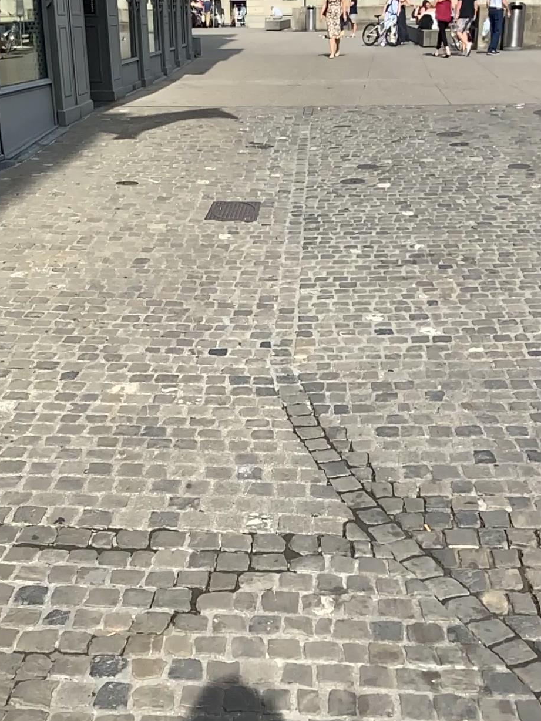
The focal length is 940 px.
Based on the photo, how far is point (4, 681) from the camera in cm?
223

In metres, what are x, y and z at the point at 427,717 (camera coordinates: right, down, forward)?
(0.37, 0.83, 2.17)

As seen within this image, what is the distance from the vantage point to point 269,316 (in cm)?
473

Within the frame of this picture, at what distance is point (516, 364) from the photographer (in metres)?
4.12

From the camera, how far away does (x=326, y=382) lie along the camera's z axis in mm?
3981

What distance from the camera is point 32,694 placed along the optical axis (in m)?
2.19

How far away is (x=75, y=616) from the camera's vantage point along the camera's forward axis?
2500 mm

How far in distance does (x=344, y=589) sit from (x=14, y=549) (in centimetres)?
99

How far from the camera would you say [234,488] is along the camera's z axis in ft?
10.4

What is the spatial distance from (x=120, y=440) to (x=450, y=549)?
1.32 m

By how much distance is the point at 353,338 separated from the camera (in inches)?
175

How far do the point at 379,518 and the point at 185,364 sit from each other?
1460 millimetres

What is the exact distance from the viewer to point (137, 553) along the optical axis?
279 cm

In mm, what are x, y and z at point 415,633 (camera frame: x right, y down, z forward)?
(383, 724, 2461)

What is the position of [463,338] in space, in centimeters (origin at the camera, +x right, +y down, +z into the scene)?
(91, -10, 444)
